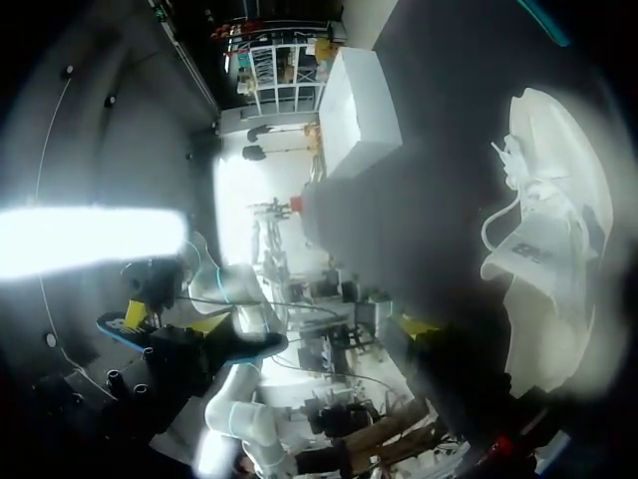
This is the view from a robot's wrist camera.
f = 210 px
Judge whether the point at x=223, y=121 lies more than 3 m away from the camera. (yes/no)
yes

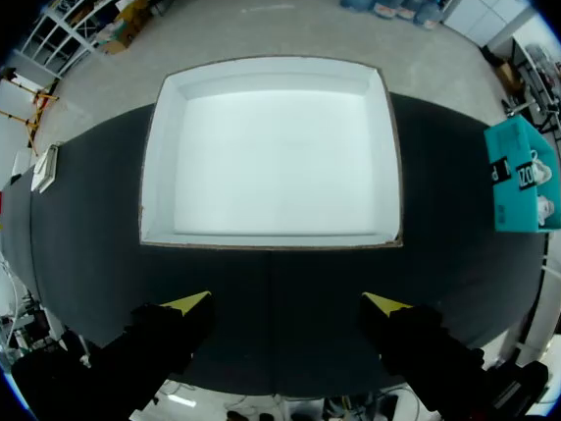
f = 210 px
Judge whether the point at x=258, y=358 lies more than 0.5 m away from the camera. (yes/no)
no

